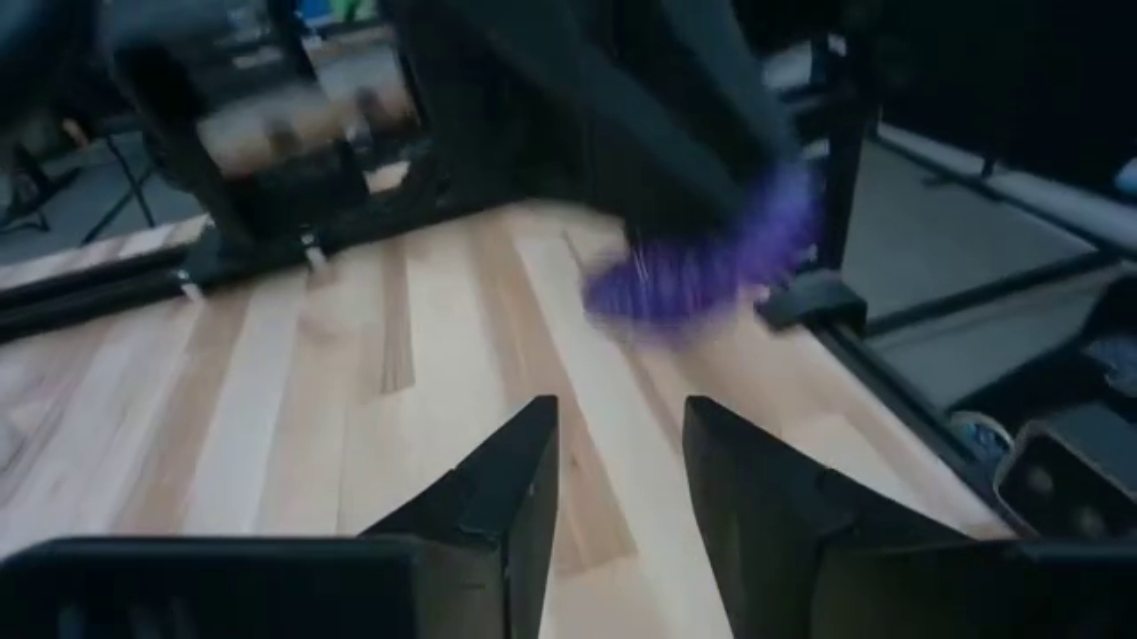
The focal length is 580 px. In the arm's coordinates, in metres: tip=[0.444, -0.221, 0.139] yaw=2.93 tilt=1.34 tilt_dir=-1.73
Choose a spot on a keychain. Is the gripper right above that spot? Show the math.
Keychain: pixel (711, 267)
Spot straight below the gripper: below the picture
Gap right in the picture: about 0.019 m
Gap up in the picture: about 0.002 m
Picture right, in the arm's axes = (cos(yaw), sin(yaw)) = (cos(2.93), sin(2.93)) = (-0.978, 0.210)
Picture up, in the arm's axes = (-sin(yaw), cos(yaw)) = (-0.210, -0.978)
Move = gap right * picture right + gap up * picture up = 0.019 * (-0.978, 0.210) + 0.002 * (-0.210, -0.978) = (-0.019, 0.002) m
Target = tip + move = (0.444, -0.221) + (-0.019, 0.002) = (0.425, -0.219) m
Length of the move = sqrt((-0.019)^2 + 0.002^2) = 0.019 m
Lined up (within 0.02 m)? 0.019 < 0.02, so yes
